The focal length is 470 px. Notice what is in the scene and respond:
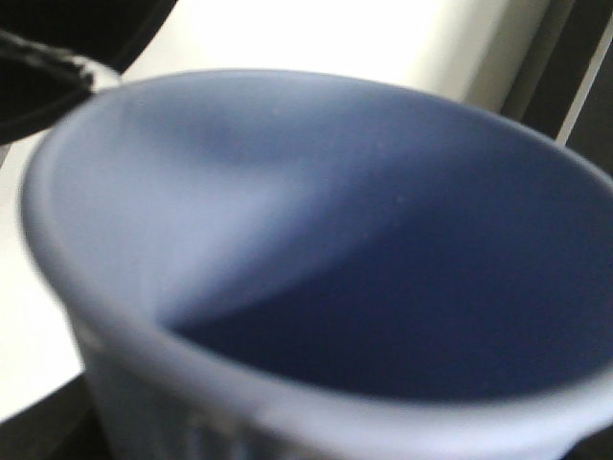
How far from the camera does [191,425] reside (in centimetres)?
7.3

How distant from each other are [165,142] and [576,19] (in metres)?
0.296

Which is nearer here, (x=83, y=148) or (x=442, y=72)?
(x=83, y=148)

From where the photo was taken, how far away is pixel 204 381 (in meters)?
0.074

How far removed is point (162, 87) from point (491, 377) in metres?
0.091

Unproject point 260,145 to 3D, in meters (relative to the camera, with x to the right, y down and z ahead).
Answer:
(-0.012, -0.018, 0.113)

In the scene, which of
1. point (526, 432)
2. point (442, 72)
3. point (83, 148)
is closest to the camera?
point (526, 432)

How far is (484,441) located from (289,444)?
0.088ft

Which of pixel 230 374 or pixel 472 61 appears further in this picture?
pixel 472 61

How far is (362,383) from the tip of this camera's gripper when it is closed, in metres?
0.021

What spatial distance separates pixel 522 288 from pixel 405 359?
0.094 feet

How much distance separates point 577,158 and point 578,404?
52 millimetres

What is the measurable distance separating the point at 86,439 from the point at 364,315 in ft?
0.251

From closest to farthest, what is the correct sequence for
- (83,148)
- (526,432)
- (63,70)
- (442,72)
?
(526,432) → (83,148) → (63,70) → (442,72)

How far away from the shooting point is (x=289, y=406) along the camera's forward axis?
0.067 metres

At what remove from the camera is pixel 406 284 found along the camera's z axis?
0.121 m

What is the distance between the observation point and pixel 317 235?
0.413 ft

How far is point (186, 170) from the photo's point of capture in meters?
0.106

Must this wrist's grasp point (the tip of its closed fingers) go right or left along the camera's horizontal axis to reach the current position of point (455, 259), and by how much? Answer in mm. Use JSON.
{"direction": "right", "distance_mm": 34}

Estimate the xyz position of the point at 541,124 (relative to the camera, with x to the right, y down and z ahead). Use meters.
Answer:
(0.143, -0.059, 0.293)

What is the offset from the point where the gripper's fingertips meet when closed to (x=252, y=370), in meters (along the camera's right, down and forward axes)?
(-0.016, 0.008, 0.007)

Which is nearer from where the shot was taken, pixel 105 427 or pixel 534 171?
pixel 105 427

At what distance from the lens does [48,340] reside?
350 mm

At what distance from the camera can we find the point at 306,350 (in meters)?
0.134

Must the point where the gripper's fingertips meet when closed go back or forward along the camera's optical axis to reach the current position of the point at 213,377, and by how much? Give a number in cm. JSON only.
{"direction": "back", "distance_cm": 4.3}

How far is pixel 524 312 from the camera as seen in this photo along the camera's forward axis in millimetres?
96

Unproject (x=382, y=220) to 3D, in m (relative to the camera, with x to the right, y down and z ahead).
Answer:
(0.019, 0.000, 0.122)
